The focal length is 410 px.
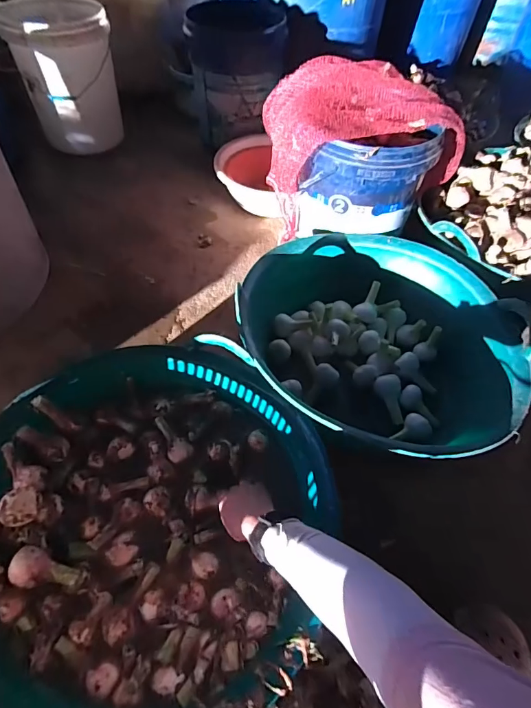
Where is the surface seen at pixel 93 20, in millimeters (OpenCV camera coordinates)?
(-507, -977, 1212)

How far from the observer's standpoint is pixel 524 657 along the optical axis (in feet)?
1.861

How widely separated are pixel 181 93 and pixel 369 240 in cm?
112.7

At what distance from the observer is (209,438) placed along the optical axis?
68.6 centimetres

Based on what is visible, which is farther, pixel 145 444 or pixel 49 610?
pixel 145 444

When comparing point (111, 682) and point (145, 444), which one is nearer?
point (111, 682)

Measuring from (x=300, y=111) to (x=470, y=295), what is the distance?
0.524 metres

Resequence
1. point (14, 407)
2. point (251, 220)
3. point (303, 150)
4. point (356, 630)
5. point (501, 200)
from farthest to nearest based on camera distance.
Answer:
point (251, 220), point (501, 200), point (303, 150), point (14, 407), point (356, 630)

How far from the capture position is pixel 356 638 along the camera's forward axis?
1.088 ft

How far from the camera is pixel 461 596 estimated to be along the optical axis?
62.1 cm

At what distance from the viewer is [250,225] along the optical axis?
122.6 centimetres

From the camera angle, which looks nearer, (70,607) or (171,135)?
(70,607)

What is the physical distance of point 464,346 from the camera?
87.0 centimetres

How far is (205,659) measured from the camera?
1.689ft

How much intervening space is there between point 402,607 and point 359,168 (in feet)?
2.460

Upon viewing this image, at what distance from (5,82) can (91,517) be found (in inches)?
60.35

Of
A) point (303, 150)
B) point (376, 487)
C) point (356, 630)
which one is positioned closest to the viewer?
point (356, 630)

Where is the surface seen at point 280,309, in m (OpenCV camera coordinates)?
(0.033, -0.099, 0.923)

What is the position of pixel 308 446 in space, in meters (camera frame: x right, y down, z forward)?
(0.067, 0.146, 0.642)

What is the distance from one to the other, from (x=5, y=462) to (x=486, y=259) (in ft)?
3.238

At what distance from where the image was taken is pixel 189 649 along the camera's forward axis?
0.517 m

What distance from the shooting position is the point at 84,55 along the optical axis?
1.244 metres

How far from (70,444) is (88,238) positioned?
73.2cm
